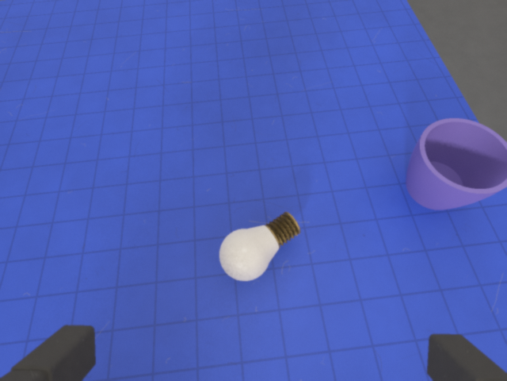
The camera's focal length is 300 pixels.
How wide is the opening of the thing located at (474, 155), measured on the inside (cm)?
5
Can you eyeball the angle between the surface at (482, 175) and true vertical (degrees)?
12
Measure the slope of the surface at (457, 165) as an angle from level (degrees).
73
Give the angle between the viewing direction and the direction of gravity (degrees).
28
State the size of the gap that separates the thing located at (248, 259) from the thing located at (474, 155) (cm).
8
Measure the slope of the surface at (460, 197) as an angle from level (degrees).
84
